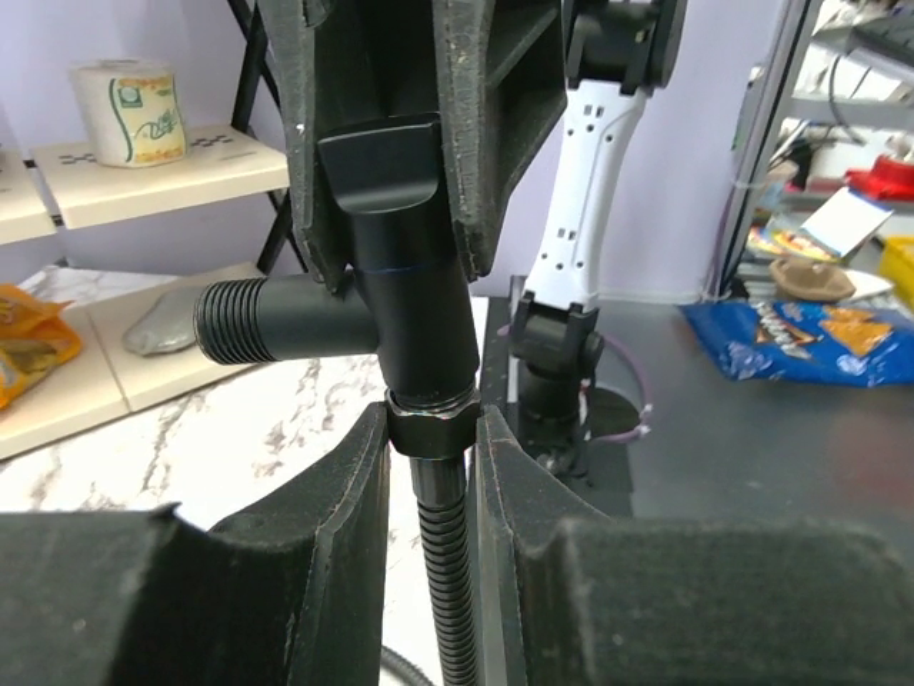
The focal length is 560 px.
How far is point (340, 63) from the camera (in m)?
0.12
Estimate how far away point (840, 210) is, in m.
1.00
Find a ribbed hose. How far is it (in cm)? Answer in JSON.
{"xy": [446, 546], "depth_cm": 15.7}
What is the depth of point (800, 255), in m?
0.95
